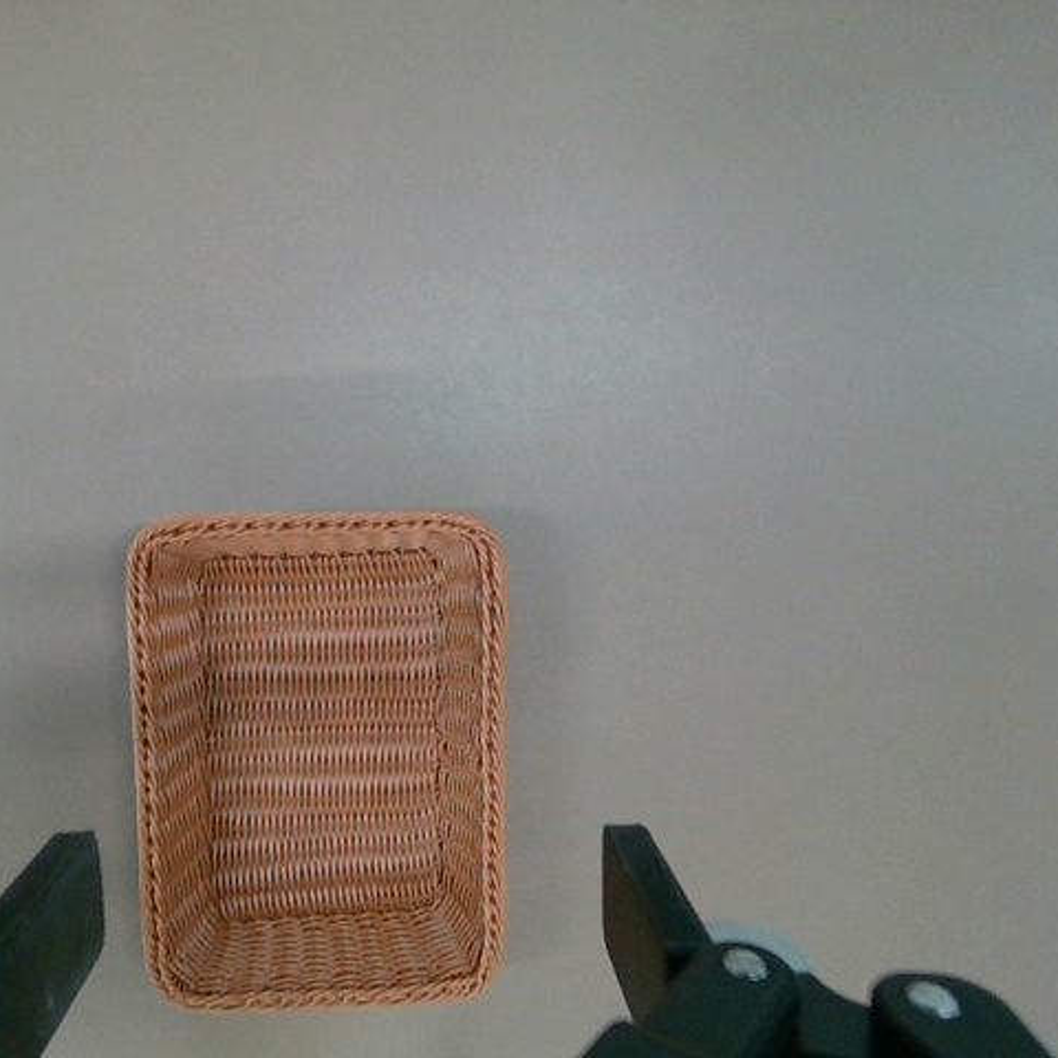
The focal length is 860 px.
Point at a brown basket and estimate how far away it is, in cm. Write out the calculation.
Pixel: (318, 660)
Edges: (314, 513), (322, 1003)
Span in pixels = sqrt((322 - 314)**2 + (1003 - 513)**2) = 490 px
Physical span ~ 33.9 cm
Depth = focal length * physical span / span in pixels = 860 * 33.9 / 490 = 59.5 cm
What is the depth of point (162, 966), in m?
0.578
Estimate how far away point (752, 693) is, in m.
0.633
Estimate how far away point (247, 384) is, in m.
0.599
